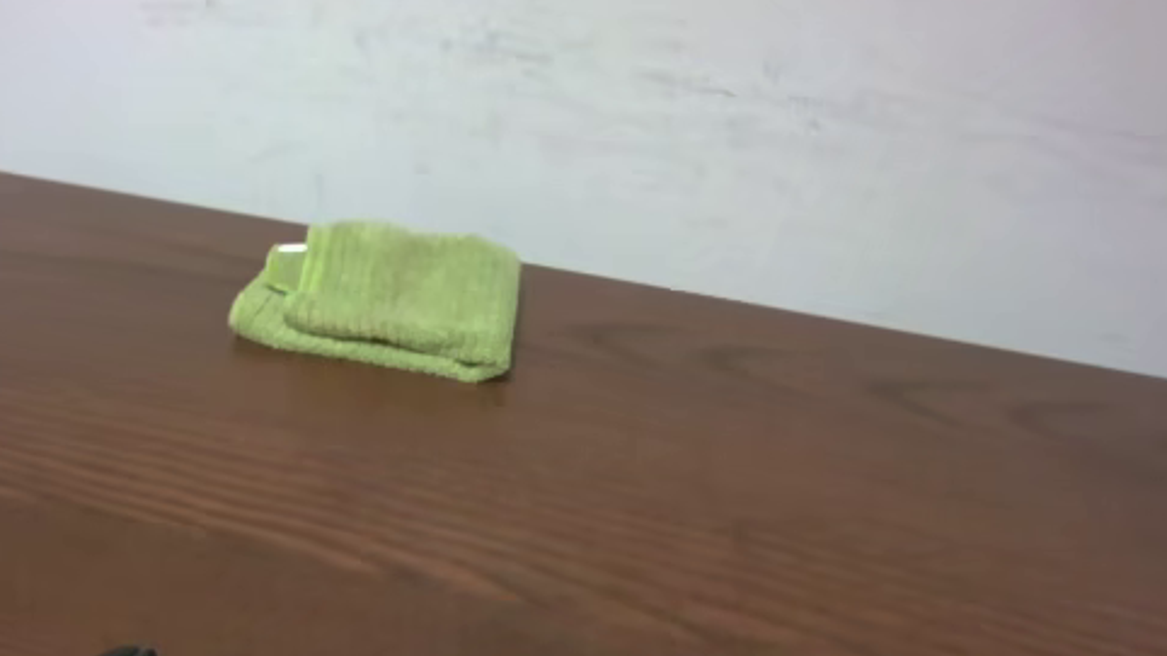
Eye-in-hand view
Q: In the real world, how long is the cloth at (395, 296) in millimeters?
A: Maybe 160 mm.
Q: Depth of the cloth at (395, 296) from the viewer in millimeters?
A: Looks like 482 mm.
